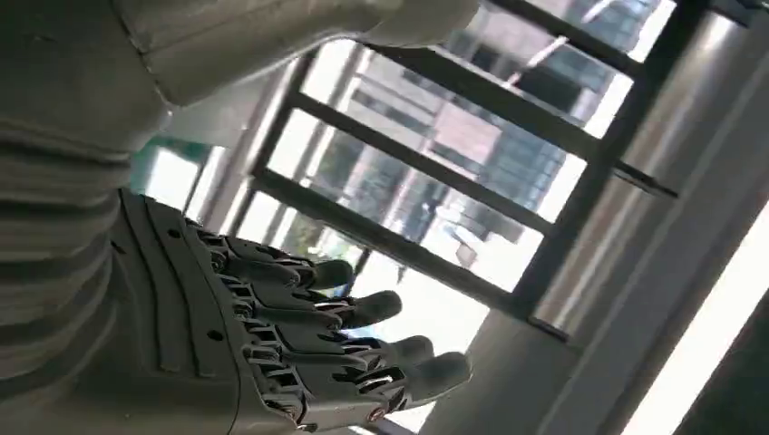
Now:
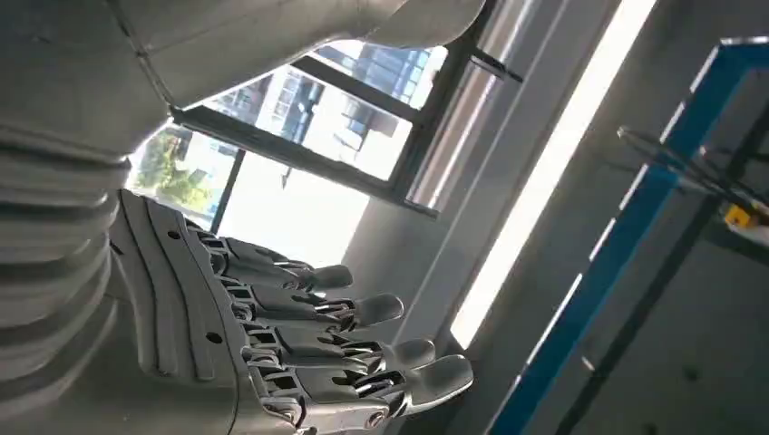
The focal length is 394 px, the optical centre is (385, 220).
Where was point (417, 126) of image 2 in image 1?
[549, 237]
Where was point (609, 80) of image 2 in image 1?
out of view
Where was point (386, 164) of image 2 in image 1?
[510, 274]
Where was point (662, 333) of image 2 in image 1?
out of view
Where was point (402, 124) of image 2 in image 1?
[528, 232]
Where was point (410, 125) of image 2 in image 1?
[540, 235]
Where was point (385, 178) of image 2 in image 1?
[509, 289]
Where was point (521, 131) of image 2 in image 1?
[678, 252]
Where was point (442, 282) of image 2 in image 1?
[571, 422]
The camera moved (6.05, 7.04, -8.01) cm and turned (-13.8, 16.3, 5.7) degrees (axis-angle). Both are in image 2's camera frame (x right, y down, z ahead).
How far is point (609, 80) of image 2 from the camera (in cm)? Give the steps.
Match in image 1: out of view, so can't triangulate
Depth by eye ≈ 196.0 cm
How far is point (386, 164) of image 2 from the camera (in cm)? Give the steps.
Match in image 1: (510, 274)
Lens distortion: small
Corrected for the turn = (510, 274) rotated by (13.8, -16.3, -5.7) degrees = (393, 171)
Parallax in x = 393 - 386 = 7 px, too small to triangulate
Depth by eye ≈ 302.1 cm
